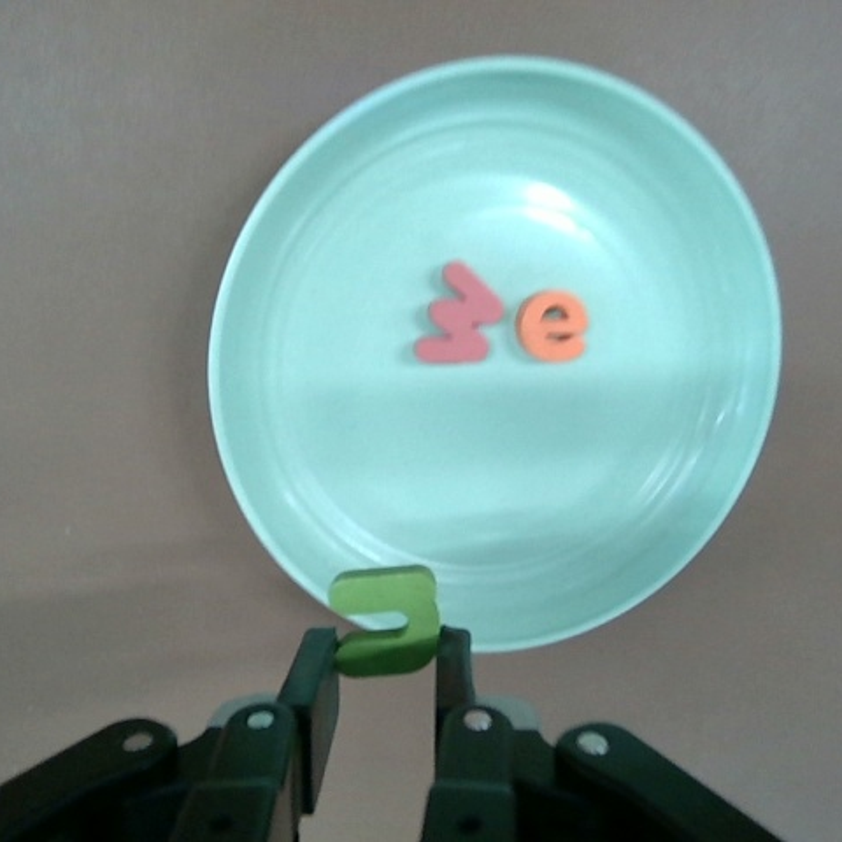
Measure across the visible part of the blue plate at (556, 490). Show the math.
Real size ~ 19.7 cm
Edges: (228, 263), (765, 432)
Size in the image = sqrt((765 - 228)**2 + (432 - 263)**2) = 563 px
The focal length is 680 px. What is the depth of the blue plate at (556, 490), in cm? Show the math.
Distance = focal length * real size / size in the image = 680 * 19.7 / 563 = 23.8 cm
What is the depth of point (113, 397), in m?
0.23
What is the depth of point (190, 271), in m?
0.22
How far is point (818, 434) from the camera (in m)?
0.28
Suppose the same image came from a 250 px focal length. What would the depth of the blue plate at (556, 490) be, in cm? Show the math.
Distance = focal length * real size / size in the image = 250 * 19.7 / 563 = 8.7 cm
